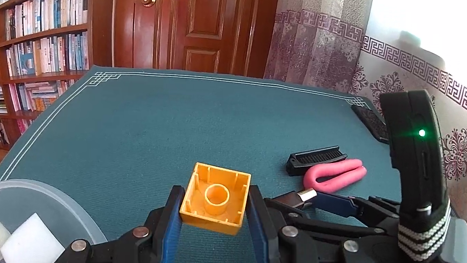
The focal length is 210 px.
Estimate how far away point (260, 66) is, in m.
1.111
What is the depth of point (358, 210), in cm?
15.0
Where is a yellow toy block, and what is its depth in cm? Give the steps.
Location: (215, 199)
Edge pixels: (208, 229), (221, 167)
Span in the image = sqrt((221 - 208)^2 + (229 - 167)^2) = 63 px
Real span ≈ 3.4 cm
Depth = focal length * real span / span in the image = 210 * 3.4 / 63 = 11.3 cm
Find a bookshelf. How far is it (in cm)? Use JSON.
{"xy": [98, 31], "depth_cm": 81.9}
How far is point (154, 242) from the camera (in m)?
0.071
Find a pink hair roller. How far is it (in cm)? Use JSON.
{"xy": [349, 171], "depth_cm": 22.1}
